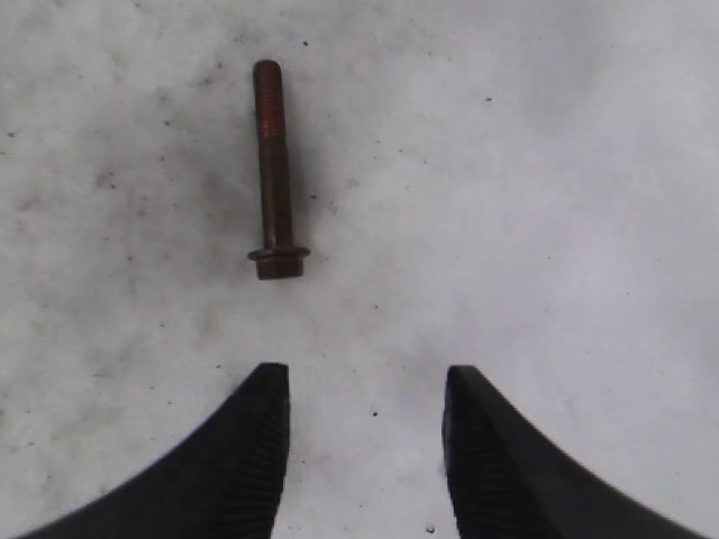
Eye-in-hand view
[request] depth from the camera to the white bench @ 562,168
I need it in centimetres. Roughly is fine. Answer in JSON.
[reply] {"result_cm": 21}
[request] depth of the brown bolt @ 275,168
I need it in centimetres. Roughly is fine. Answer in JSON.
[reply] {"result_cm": 18}
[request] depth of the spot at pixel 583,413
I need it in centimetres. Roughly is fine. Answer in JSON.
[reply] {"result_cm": 21}
